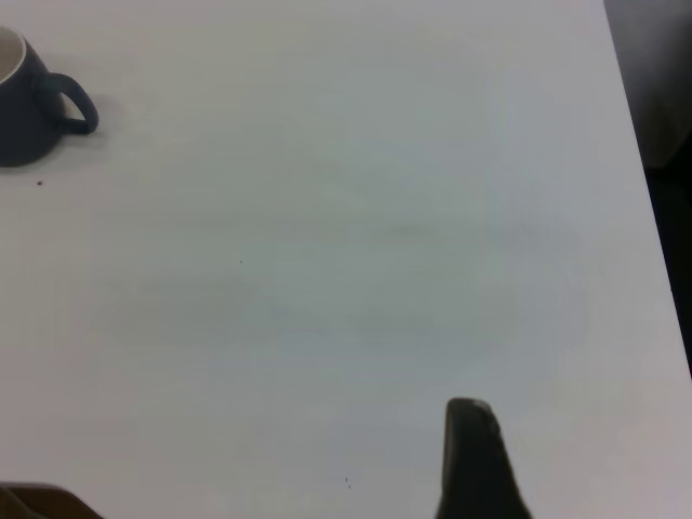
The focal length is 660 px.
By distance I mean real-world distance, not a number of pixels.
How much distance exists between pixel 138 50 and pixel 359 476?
0.452 meters

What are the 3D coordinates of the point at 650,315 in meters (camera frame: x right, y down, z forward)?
(0.240, 0.039, 0.513)

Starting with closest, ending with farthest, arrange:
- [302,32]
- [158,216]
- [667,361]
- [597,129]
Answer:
[667,361], [158,216], [597,129], [302,32]

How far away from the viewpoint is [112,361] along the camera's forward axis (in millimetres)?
487

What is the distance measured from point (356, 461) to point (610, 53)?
0.469 meters

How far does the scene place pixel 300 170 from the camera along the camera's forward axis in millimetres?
576

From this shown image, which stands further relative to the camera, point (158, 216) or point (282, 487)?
point (158, 216)

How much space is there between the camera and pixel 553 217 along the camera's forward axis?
0.556 m

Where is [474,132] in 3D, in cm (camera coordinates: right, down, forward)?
(12.2, -12.1, 60.0)

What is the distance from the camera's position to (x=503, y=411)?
1.556 feet

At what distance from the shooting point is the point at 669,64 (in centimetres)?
101.4

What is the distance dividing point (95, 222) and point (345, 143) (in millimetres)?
224

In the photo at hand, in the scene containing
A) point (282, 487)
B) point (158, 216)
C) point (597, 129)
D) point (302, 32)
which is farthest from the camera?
point (302, 32)

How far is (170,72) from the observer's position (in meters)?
0.628

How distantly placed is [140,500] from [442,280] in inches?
10.71

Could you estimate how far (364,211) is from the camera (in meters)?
0.556

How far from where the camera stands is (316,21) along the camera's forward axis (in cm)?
66.7

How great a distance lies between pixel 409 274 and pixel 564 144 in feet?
0.651

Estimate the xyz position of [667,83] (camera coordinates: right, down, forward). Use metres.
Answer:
(0.516, -0.286, 1.046)

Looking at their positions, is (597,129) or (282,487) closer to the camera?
(282,487)

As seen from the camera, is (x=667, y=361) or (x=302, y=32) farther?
(x=302, y=32)

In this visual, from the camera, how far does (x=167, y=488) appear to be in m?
0.445

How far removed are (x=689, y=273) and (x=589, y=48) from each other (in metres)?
0.275
